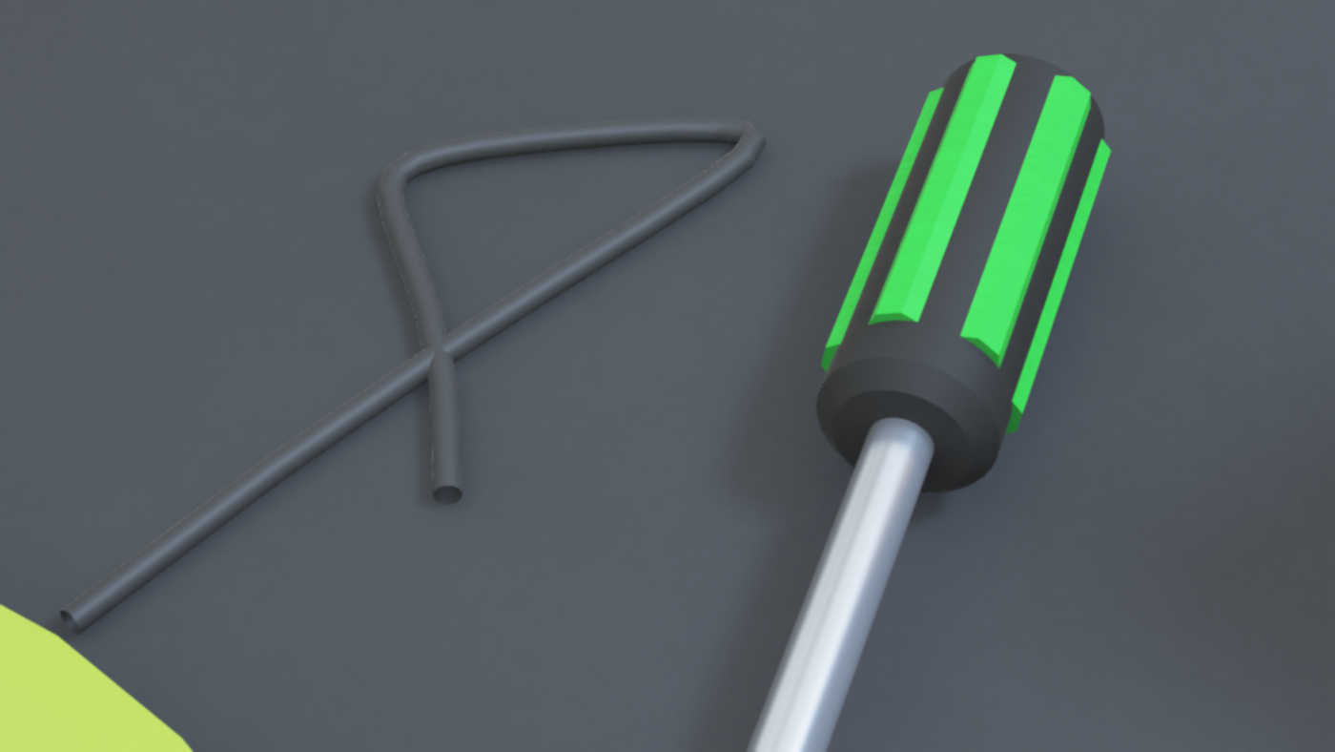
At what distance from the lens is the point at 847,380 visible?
38.3cm

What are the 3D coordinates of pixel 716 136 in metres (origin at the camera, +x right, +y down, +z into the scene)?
(0.007, -0.036, 0.443)

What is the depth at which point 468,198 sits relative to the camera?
43.7 cm

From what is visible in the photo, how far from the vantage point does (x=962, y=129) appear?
0.409 metres

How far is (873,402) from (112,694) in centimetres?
10.3

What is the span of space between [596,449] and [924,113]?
70 mm

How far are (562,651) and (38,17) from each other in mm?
152

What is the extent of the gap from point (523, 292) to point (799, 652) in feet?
0.276

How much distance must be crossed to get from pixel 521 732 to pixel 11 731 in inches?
2.45

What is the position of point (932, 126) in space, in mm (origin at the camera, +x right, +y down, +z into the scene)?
(37, -35, 419)

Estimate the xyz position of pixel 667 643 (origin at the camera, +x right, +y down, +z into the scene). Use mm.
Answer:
(0, 34, 380)

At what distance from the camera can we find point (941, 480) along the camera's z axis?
0.389 meters

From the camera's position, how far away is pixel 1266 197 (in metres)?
0.438

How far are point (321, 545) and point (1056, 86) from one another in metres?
0.121

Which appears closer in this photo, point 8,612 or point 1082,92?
point 8,612

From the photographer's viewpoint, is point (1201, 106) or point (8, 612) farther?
point (1201, 106)

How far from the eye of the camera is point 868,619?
0.363 meters

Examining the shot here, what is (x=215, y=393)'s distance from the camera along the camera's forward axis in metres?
0.410

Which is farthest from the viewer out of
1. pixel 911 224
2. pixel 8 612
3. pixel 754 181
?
pixel 754 181

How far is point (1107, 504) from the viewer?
15.61 inches

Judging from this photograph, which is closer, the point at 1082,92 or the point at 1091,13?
the point at 1082,92

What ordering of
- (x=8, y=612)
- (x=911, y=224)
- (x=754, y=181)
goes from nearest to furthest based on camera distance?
(x=8, y=612) → (x=911, y=224) → (x=754, y=181)

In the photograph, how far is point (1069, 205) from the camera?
41.0 cm
